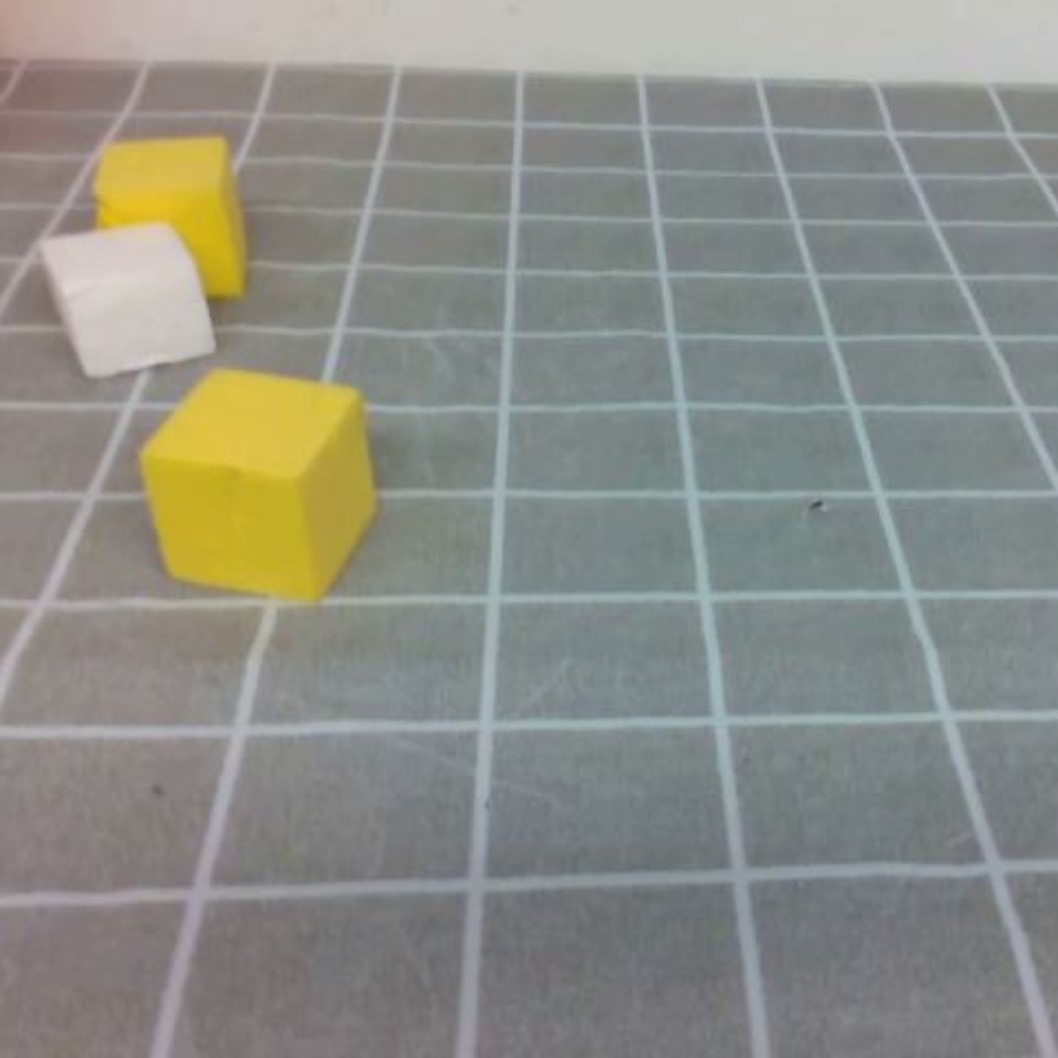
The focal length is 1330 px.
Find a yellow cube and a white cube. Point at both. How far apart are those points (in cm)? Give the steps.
Yellow cube: at (258, 486), depth ≈ 28.1 cm
White cube: at (126, 287), depth ≈ 35.8 cm
Difference in the image plane ≈ 8.3 cm
Depth difference = 35.8 - 28.1 = 7.7 cm
Total distance = √(difference in the image plane² + depth difference²) = √(8.3² + 7.7²) = 11.3 cm
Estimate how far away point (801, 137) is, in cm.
51.7
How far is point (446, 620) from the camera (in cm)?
29.8
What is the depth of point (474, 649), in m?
0.291
